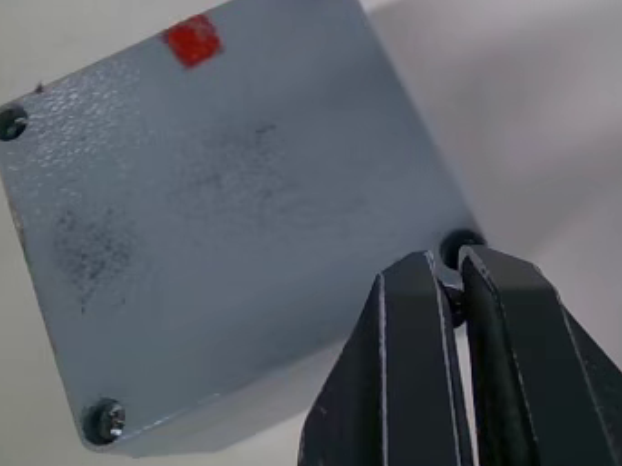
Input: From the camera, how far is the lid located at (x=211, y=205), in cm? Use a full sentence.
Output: Seen from the camera, the lid located at (x=211, y=205) lies at a depth of 12.8 centimetres.
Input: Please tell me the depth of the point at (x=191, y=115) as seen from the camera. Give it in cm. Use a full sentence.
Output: The point at (x=191, y=115) lies at roughly 13.6 centimetres from the camera.
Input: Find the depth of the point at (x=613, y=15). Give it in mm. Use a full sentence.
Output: Relative to the camera, the point at (x=613, y=15) sits at a depth of 177 millimetres.
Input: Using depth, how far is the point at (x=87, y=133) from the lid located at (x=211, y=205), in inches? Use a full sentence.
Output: Measured in 3D, the distance from the point at (x=87, y=133) to the lid located at (x=211, y=205) is 1.2 inches.
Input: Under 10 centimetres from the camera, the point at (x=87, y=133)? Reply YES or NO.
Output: NO
